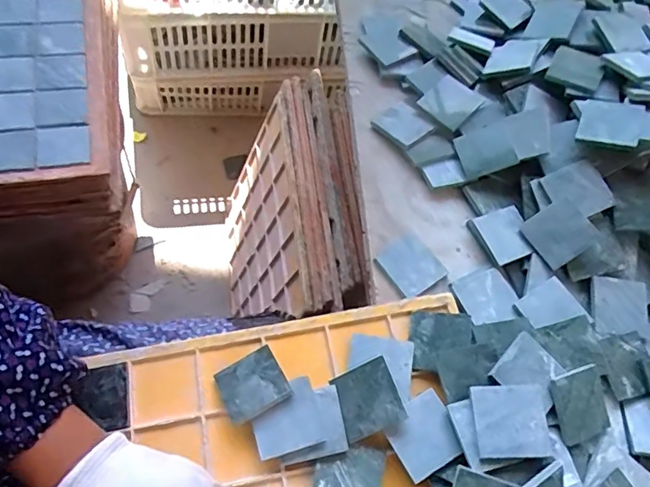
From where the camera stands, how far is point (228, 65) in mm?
923

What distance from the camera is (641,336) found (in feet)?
1.50

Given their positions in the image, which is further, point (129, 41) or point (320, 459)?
point (129, 41)

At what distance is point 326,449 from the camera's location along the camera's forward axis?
0.39m

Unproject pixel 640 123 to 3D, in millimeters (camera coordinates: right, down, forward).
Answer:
(272, -103, 459)

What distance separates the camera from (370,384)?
400 millimetres

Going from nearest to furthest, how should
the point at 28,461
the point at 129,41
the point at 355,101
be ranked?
the point at 28,461 < the point at 355,101 < the point at 129,41

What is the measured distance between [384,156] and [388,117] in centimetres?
4.6

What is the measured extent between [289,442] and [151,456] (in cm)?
9.5

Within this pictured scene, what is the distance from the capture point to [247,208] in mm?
865

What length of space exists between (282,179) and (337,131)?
0.10 metres

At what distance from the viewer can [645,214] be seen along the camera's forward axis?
1.531 feet

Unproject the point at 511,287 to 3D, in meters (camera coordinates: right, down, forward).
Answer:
(0.164, 0.039, 0.471)

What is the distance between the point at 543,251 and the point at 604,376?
0.12 meters

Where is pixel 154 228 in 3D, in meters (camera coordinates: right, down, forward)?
(-0.309, -0.027, 0.971)

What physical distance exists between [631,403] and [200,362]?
0.35m

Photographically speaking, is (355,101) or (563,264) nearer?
(563,264)

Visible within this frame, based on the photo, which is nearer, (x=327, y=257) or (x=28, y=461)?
(x=28, y=461)

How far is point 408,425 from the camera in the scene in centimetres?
38.9

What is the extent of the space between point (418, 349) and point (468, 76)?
0.977 ft

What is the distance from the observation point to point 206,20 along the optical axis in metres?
0.81

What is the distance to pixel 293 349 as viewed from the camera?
0.44 metres

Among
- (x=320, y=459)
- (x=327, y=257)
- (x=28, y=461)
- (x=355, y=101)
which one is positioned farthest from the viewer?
(x=327, y=257)
